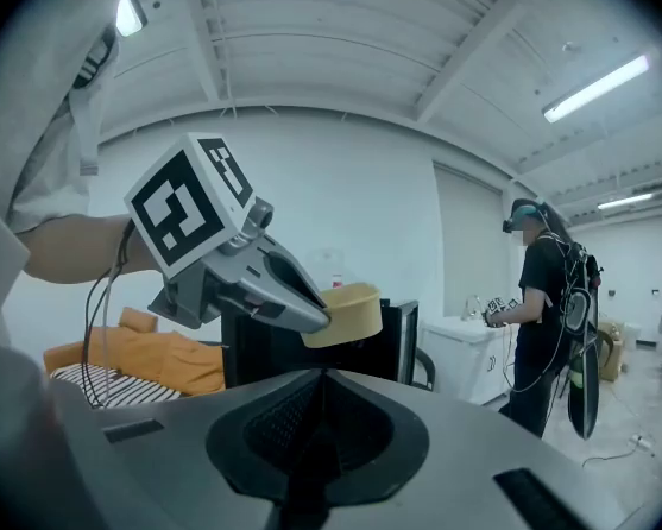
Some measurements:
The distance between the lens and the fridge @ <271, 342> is 392 mm.
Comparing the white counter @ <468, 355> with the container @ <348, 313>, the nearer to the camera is the container.
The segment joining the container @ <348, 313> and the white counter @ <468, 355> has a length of 1235 mm.
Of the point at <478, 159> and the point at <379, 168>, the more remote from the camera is the point at <478, 159>.
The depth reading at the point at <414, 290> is 1387 mm.
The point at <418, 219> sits 1459 mm from the camera.
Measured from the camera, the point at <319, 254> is 1105 mm away.
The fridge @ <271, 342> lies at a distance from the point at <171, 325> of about 1294 mm.
